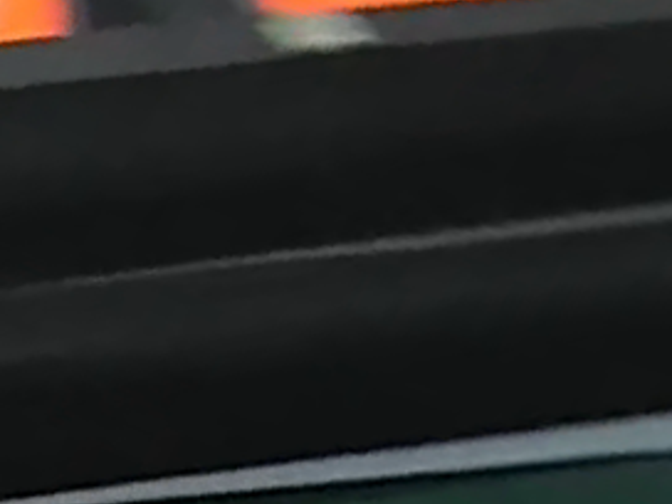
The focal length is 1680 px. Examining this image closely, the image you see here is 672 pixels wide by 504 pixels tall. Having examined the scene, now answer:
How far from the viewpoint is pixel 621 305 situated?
1.616 ft

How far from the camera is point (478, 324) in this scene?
18.85 inches

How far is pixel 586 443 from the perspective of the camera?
21.49 inches

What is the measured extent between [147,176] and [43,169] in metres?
0.03

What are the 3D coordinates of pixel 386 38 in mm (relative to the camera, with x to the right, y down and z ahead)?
(12, -50, 398)

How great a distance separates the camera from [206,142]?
397 mm

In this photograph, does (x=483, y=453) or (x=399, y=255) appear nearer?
(x=399, y=255)

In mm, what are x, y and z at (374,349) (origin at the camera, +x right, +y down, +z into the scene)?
(10, 27, 473)

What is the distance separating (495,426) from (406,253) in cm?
10.1

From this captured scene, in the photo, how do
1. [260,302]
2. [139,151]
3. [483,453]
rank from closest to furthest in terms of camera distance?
1. [139,151]
2. [260,302]
3. [483,453]

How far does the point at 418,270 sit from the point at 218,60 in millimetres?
95

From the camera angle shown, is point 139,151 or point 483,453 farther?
point 483,453

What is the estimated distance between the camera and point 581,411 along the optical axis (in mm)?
533

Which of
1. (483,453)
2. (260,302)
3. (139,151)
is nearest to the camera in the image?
(139,151)

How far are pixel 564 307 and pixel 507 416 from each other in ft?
0.17

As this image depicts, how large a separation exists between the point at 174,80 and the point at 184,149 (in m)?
0.02

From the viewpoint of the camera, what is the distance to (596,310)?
0.49m

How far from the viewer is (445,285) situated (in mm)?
460

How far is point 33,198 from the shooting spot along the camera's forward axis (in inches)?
15.33

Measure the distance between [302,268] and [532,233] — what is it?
0.204ft

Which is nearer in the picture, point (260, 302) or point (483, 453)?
point (260, 302)

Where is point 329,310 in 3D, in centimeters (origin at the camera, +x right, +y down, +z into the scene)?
(-0.2, 1.5, 45.1)

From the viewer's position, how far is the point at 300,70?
393 millimetres
